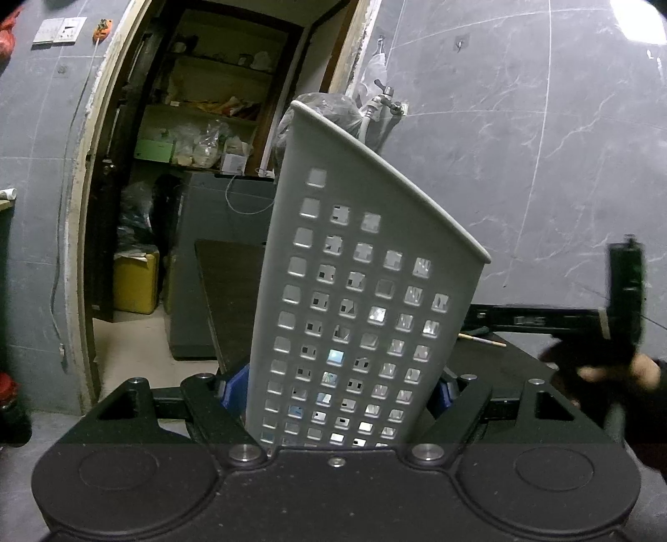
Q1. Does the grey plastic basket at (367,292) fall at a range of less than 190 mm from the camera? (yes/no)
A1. yes

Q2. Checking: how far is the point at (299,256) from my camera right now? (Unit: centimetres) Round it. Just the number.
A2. 10

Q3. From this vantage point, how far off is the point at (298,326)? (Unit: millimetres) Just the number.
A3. 105

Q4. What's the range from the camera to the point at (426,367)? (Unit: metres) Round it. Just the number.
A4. 0.11

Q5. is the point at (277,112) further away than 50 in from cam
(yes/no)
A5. yes

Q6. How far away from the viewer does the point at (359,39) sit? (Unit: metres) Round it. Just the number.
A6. 0.82

